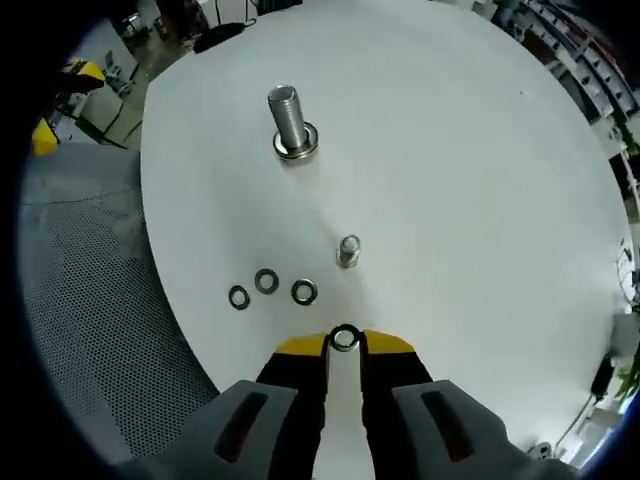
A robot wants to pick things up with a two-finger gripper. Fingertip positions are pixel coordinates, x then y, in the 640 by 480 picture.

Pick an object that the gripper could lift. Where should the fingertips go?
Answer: [[263, 133], [317, 116]]

